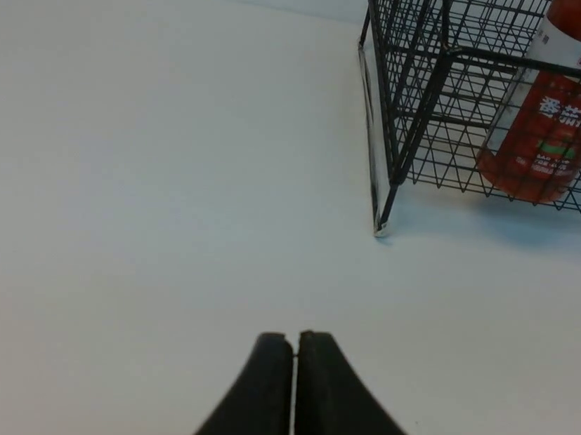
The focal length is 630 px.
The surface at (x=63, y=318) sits 27.6 cm from the camera.
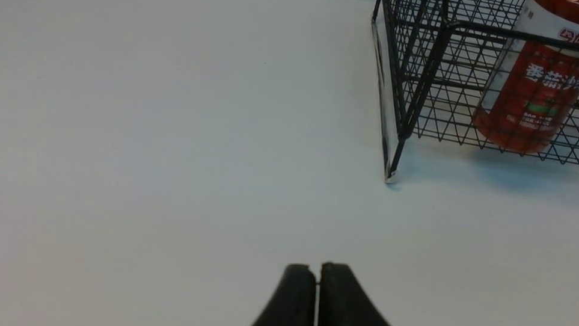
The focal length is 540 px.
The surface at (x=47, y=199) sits 30.0 cm from the camera.
